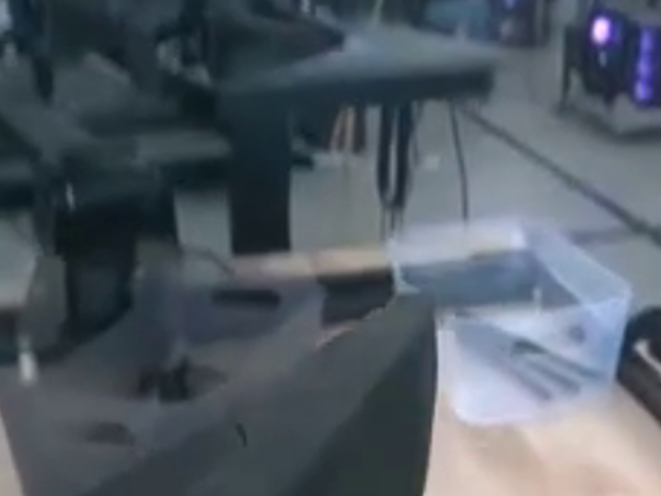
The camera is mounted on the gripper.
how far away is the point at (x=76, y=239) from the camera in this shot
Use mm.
Approximately 762mm
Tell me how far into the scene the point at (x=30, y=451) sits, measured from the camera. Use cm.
Approximately 61.2cm
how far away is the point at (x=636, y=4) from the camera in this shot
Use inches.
Approximately 170.2in
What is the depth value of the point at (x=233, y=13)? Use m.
Approximately 0.630m
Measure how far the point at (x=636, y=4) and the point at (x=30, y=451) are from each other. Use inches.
Approximately 167.8in
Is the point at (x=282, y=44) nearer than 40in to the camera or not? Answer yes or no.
Yes
